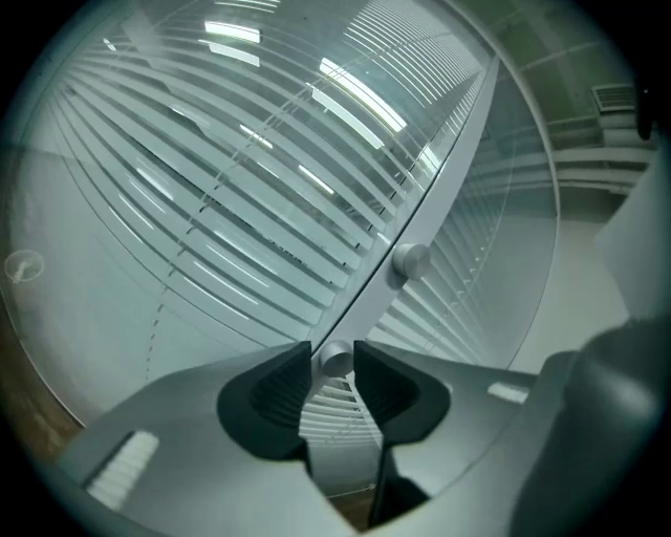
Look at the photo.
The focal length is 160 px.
### What's the range from the camera to the slats at (262, 199) (centimeters)? Just the number.
12.4

### Has the spot at pixel (437, 266) got more than 44 cm of space between it and the camera?
no

### Roughly how far is the spot at pixel (211, 319) from the spot at pixel (207, 324) in the actual scene (centimeters)? Just the number.
0.8

### How far back from the lens is the spot at pixel (211, 319) (centimeters)? Just the number.
12.5

### Give the depth of the spot at pixel (210, 307) relative to the camera. In centimeters, please. Just the number.
12.4

